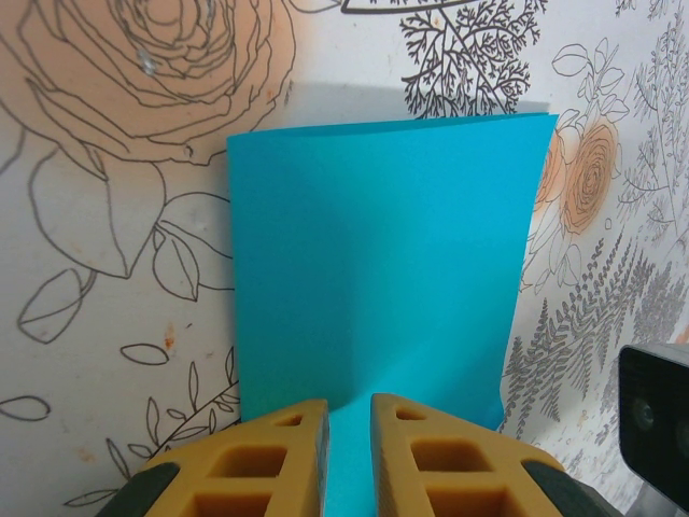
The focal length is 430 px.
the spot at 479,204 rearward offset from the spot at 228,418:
2.5 cm
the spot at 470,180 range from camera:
9.8 cm
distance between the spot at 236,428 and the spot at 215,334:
1.8 cm
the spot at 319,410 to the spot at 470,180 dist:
6.1 cm
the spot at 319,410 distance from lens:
8.2 cm
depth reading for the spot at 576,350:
19.7 cm
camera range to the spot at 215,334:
7.1 cm
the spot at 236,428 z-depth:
7.5 cm
